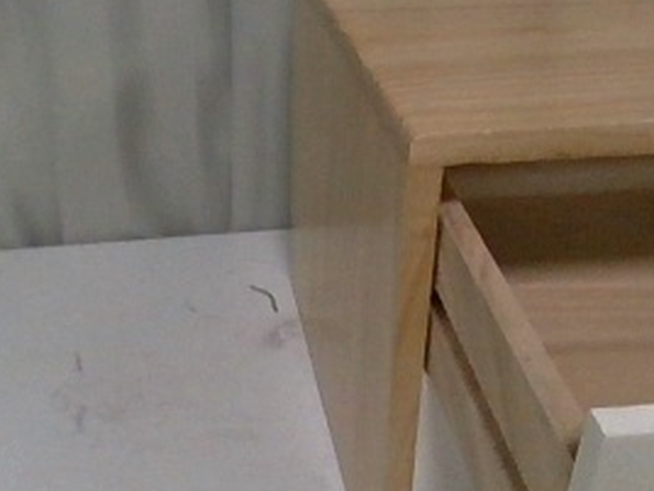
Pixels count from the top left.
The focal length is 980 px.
Operator: Please compute the straight-line distance between point (176, 206) and point (496, 352). In centimeters, please. A rough figure will do. Spell it out.
Robot: forty-one centimetres
Operator: Which is more close to camera, point (479, 64) or point (201, 74)?
Robot: point (479, 64)
Operator: Say how far point (298, 450) is from point (198, 260). In centimeters, please. A rough figure will do. Spell it out.
Robot: twenty centimetres
